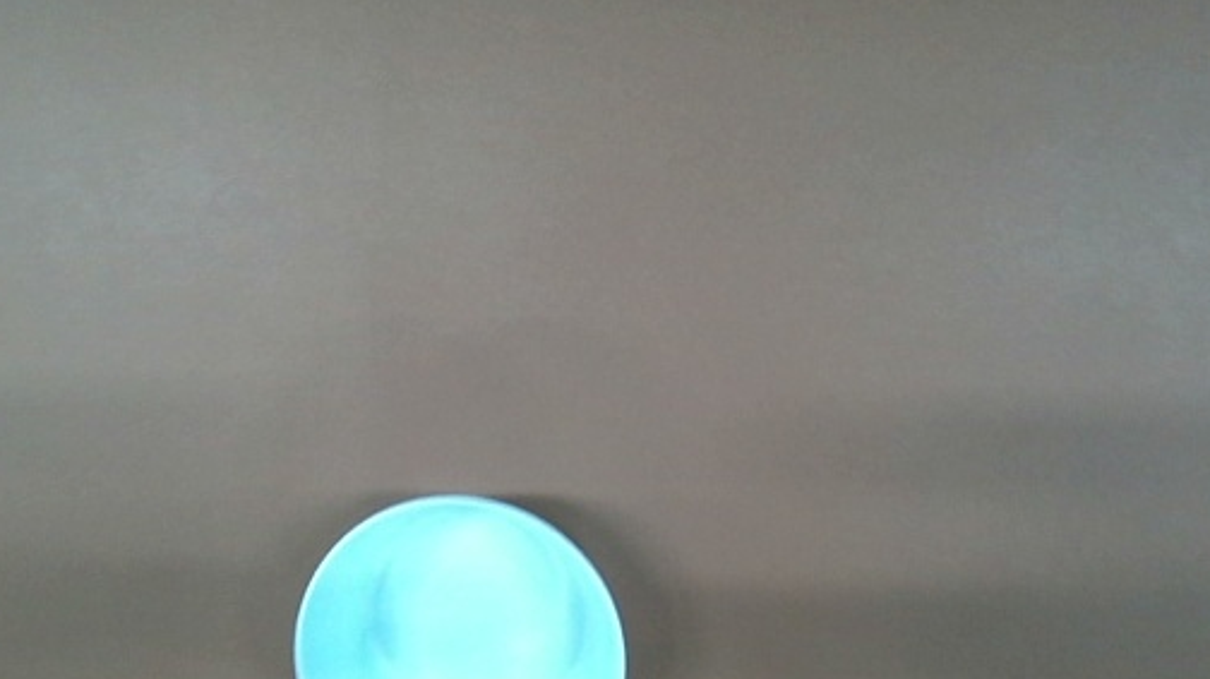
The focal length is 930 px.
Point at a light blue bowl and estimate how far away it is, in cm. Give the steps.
Location: (457, 634)
Endpoints: (296, 657), (625, 657)
Size in the image = 625 - 296 = 329 px
Actual size ≈ 11.9 cm
Depth = focal length * actual size / size in the image = 930 * 11.9 / 329 = 33.6 cm
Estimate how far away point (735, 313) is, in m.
0.346
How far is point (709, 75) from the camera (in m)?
0.335
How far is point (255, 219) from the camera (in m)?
0.358
